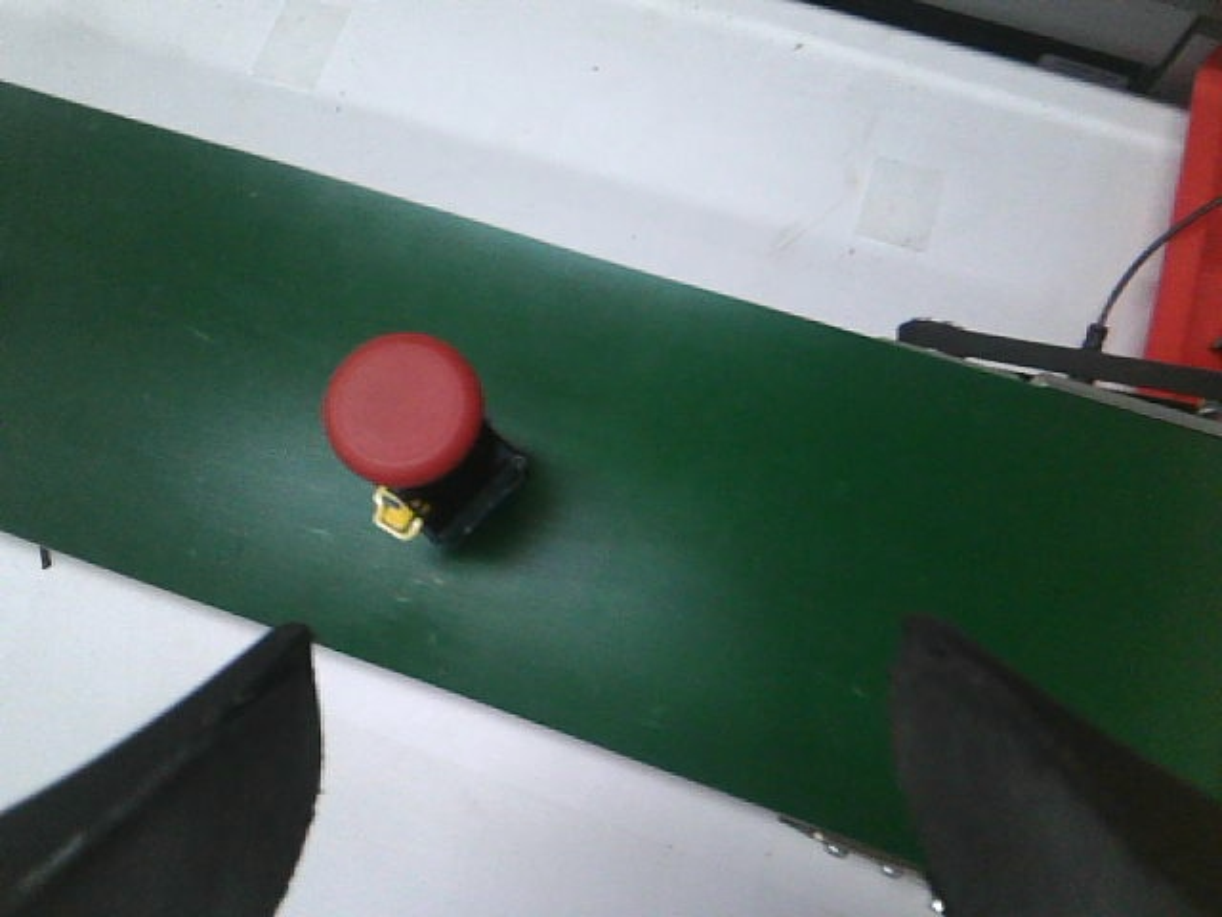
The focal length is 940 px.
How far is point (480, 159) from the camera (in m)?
0.41
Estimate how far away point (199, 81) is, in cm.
43.1
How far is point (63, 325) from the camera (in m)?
0.31
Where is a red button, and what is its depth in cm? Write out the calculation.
Position in the image: (405, 400)
Edge pixels: (348, 465), (459, 354)
Apparent span = √((459 - 348)² + (465 - 354)²) = 157 px
Real span ≈ 3.7 cm
Depth = focal length · real span / apparent span = 940 · 3.7 / 157 = 22.2 cm
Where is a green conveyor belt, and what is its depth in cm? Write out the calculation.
Position in the image: (760, 486)
Edge pixels: (530, 717), (657, 280)
Apparent span = √((657 - 530)² + (717 - 280)²) = 455 px
Real span ≈ 14.4 cm
Depth = focal length · real span / apparent span = 940 · 14.4 / 455 = 29.7 cm
